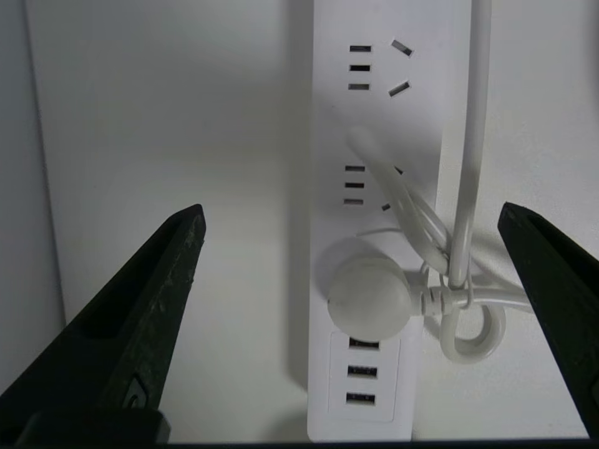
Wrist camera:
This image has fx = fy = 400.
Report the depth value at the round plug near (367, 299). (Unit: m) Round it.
0.15 metres
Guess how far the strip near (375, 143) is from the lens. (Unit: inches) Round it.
6 inches
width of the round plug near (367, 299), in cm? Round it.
3 centimetres
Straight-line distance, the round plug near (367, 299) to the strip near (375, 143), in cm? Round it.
6 centimetres
